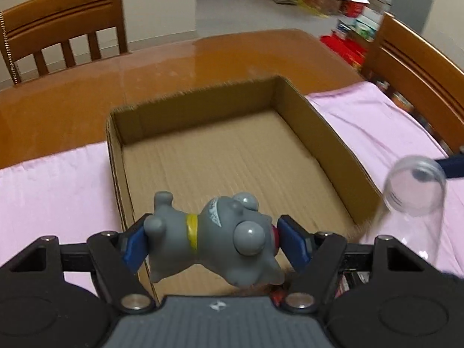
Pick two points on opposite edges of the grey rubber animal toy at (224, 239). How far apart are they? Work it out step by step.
True size ≈ 6.0 cm
Edges: (146, 238), (275, 241)
Apparent size = √((275 − 146)² + (241 − 238)²) = 129 px
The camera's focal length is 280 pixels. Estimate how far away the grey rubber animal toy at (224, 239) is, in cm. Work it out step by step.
Distance = focal length × true size ÷ apparent size = 280 × 6.0 ÷ 129 = 13.0 cm
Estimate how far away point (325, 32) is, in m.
2.423
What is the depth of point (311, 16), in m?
2.695
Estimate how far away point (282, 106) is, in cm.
40.7
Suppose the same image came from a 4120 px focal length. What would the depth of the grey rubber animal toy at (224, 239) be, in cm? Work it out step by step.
Distance = focal length × true size ÷ apparent size = 4120 × 6.0 ÷ 129 = 191.6 cm
